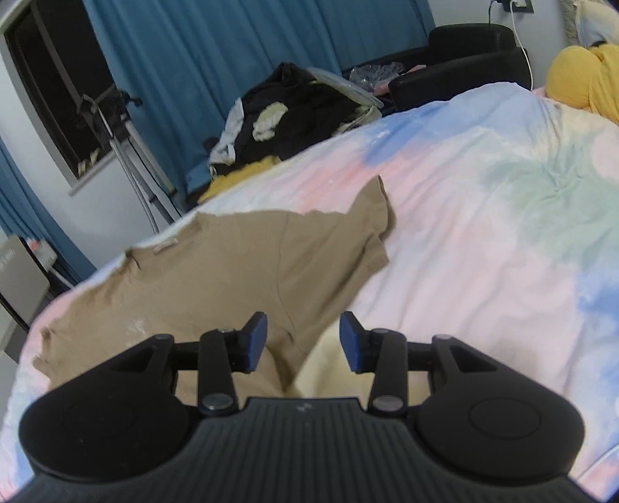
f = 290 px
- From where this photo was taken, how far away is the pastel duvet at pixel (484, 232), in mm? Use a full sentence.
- The z-distance from the camera to the pastel duvet at pixel (484, 232) is 258 millimeters.
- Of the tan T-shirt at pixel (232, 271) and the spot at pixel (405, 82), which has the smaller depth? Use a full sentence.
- Depth-wise, of the tan T-shirt at pixel (232, 271) and the spot at pixel (405, 82), the nearer is the tan T-shirt at pixel (232, 271).
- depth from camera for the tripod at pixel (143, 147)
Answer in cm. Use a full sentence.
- The z-distance from the camera to the tripod at pixel (143, 147) is 103.8 centimeters.
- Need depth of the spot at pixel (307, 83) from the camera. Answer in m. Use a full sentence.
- From the viewpoint of this photo, the spot at pixel (307, 83) is 0.997 meters away.
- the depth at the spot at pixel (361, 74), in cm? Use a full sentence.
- The camera sees the spot at pixel (361, 74) at a depth of 119.4 centimeters.
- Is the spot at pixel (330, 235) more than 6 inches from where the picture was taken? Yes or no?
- yes
